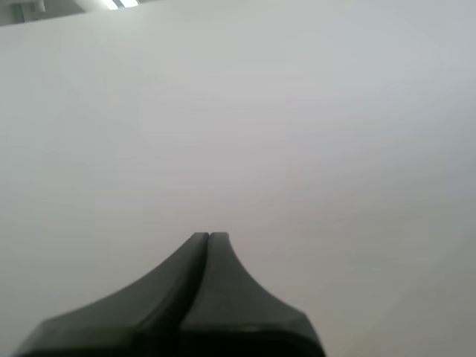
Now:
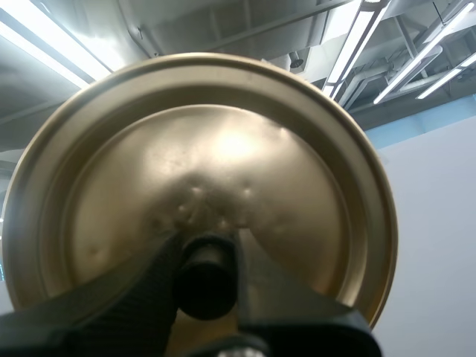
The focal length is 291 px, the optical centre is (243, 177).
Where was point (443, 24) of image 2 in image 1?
out of view
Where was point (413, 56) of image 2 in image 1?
out of view
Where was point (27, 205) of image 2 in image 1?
out of view
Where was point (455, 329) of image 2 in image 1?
[378, 154]
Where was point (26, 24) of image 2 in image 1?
out of view
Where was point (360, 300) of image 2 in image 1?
out of view
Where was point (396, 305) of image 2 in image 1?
[332, 125]
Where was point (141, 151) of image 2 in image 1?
out of view
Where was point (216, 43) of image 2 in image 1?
out of view
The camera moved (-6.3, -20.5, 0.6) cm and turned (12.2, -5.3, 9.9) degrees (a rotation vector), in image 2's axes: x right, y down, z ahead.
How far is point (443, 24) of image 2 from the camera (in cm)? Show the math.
Match in image 1: out of view, so can't triangulate
Depth: about 243.8 cm
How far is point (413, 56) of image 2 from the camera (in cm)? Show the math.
Match in image 1: out of view, so can't triangulate
Depth: about 277.4 cm
